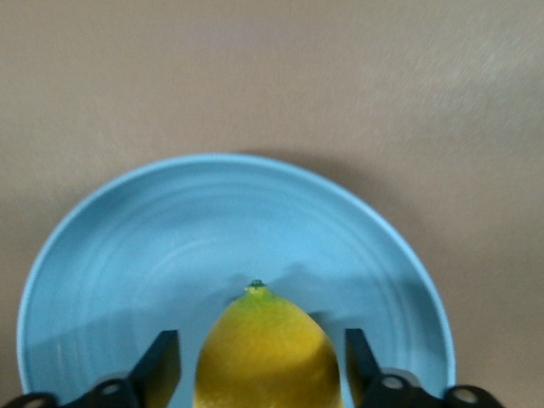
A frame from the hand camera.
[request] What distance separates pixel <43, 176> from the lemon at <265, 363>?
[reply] It comes to 14.6 centimeters.
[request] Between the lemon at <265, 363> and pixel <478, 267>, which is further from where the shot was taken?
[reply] That would be pixel <478, 267>.
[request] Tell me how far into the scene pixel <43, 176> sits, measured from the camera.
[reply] It's 18.9 centimeters away.
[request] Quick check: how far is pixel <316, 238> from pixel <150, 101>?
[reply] Estimated: 10.0 centimeters.
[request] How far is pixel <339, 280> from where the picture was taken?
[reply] Roughly 16.9 centimeters from the viewpoint.
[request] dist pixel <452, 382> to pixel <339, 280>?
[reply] I'd say 6.4 centimeters.
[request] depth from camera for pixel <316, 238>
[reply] The depth is 16.6 centimeters.
